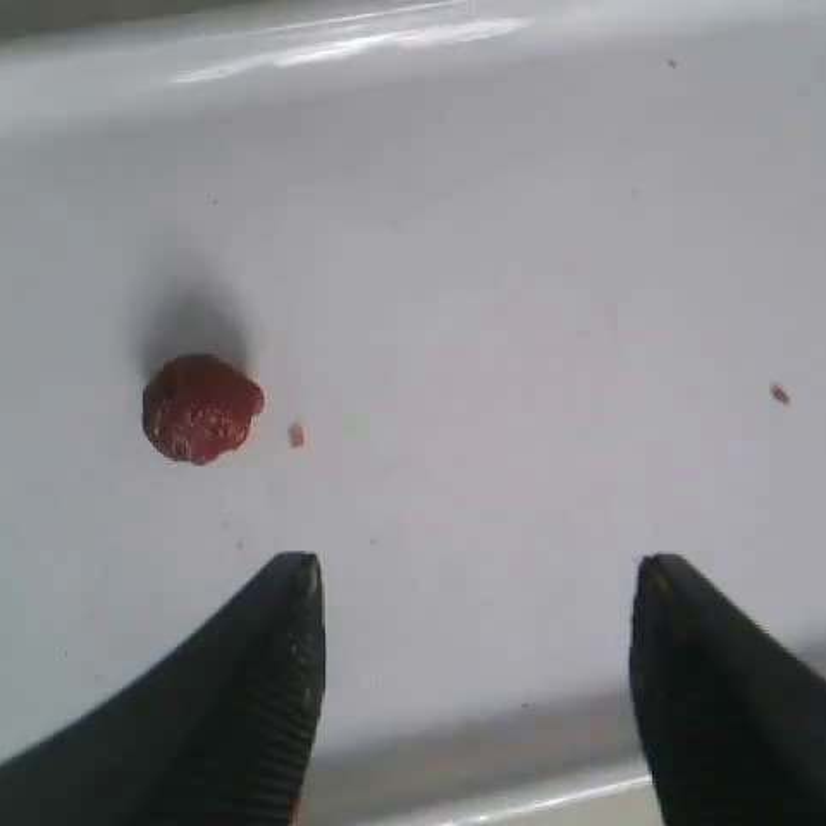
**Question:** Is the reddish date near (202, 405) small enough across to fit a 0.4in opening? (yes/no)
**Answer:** No

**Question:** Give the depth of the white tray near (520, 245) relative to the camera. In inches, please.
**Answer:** The camera depth at the white tray near (520, 245) is 8.4in.

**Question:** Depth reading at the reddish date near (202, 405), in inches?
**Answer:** The range from the camera to the reddish date near (202, 405) is 7.2in.

